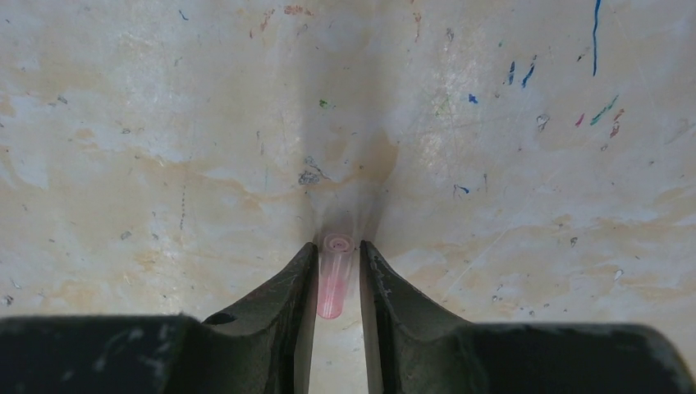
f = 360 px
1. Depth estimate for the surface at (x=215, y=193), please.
0.140 m
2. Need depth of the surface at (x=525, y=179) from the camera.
0.131 m
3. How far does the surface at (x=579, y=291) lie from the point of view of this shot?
0.158 m
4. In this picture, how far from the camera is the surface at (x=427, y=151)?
0.127 m
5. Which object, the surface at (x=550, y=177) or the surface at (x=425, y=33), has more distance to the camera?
the surface at (x=550, y=177)
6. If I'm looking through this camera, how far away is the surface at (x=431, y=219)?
0.142 m
